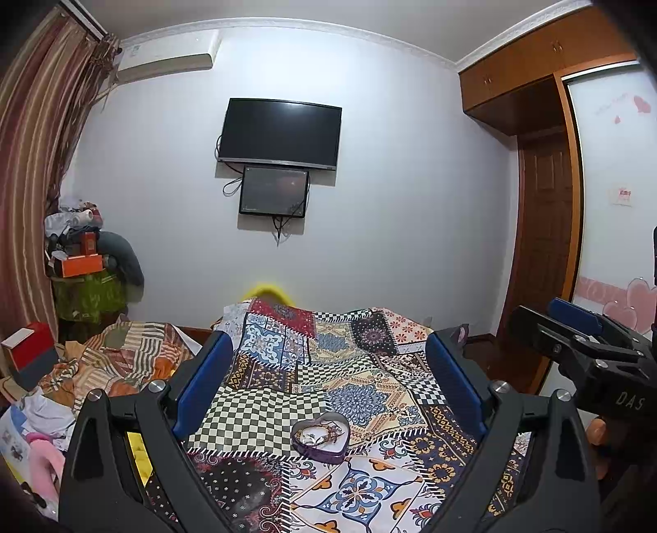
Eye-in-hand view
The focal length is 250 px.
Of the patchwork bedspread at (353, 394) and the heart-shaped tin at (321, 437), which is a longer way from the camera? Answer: In terms of distance to the camera, between the patchwork bedspread at (353, 394) and the heart-shaped tin at (321, 437) the larger belongs to the patchwork bedspread.
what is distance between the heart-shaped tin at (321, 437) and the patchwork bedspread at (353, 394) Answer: The vector from the heart-shaped tin at (321, 437) to the patchwork bedspread at (353, 394) has a length of 0.15 m.
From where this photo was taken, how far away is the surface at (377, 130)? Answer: From the lens, the surface at (377, 130) is about 1.55 m away.
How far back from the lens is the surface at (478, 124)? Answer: The surface at (478, 124) has a depth from the camera of 1.70 m.
